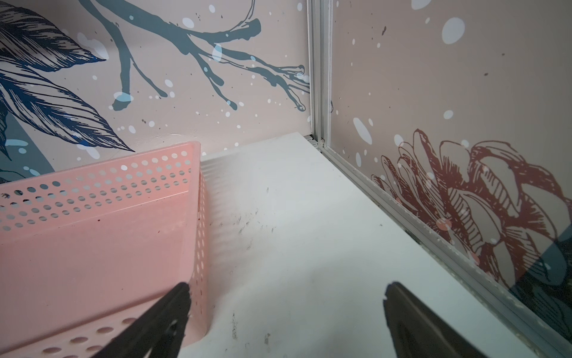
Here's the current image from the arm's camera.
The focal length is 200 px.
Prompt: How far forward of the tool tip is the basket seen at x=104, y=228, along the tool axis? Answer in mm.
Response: Roughly 172 mm

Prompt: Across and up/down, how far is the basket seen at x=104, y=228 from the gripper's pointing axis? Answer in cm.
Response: Left: 27.5 cm, down: 10.9 cm

